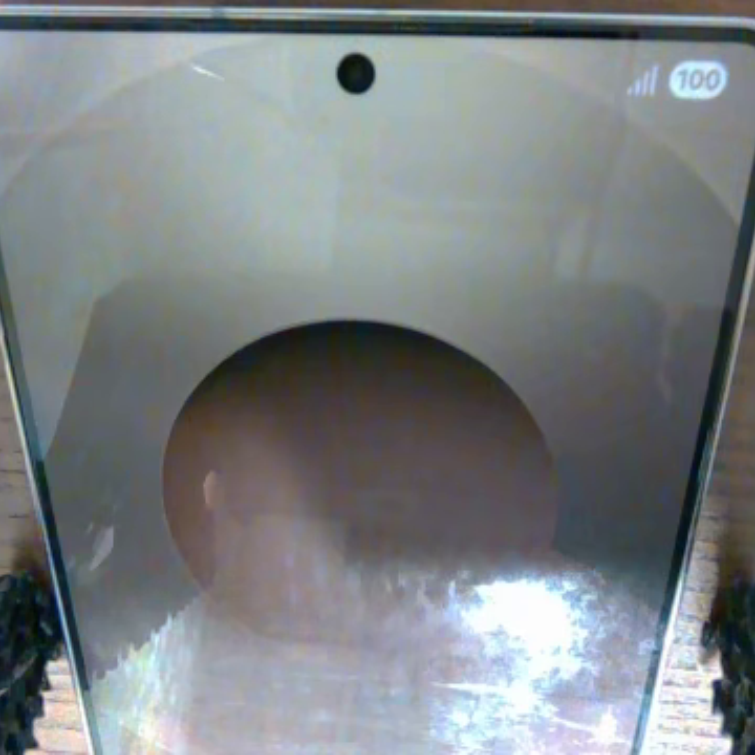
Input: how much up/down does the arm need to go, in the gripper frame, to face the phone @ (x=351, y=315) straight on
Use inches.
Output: 1.8 up
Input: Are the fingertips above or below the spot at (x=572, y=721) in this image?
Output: above
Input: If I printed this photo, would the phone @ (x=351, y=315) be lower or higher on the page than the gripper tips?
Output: higher
